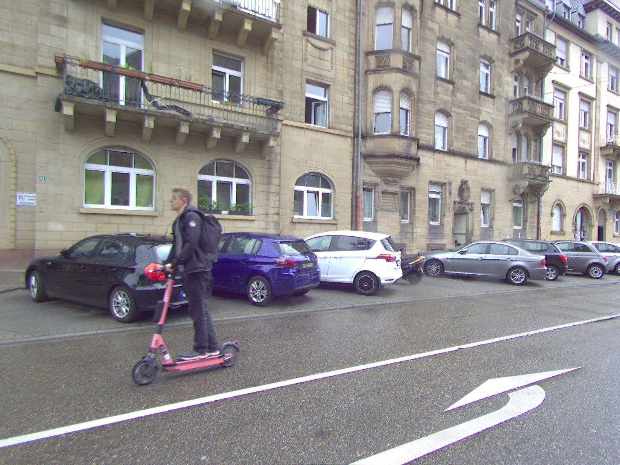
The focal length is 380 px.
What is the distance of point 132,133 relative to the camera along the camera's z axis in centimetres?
1209

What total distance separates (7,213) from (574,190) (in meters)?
31.9

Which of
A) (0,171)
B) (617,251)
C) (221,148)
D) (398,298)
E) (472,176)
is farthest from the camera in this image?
(472,176)

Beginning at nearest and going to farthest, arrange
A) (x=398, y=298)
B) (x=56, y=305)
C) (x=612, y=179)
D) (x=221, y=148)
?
(x=56, y=305)
(x=398, y=298)
(x=221, y=148)
(x=612, y=179)

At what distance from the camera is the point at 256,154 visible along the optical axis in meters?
14.1

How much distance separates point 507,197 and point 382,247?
16660 millimetres

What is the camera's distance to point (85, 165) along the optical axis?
1168cm

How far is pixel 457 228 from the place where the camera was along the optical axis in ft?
71.2

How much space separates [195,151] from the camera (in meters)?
13.0

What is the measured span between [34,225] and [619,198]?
36552mm

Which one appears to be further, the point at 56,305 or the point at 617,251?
the point at 617,251

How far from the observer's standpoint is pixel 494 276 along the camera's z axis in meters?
13.8

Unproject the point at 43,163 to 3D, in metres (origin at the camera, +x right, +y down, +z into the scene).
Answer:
(-7.46, -1.86, 10.94)

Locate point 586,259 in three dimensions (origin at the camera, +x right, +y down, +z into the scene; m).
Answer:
(11.86, 1.12, 16.05)

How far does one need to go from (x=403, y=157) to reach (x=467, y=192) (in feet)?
19.9

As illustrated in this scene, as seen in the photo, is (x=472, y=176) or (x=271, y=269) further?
(x=472, y=176)

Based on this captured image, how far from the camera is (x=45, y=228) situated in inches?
433

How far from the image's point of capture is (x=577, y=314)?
24.3 ft

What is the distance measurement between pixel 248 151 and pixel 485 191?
1487 cm

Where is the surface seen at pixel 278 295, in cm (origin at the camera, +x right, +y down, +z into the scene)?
(-71, 141, 885)

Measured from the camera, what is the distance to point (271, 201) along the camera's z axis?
14.5 m

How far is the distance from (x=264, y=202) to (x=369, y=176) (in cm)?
558

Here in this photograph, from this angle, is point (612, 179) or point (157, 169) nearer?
point (157, 169)
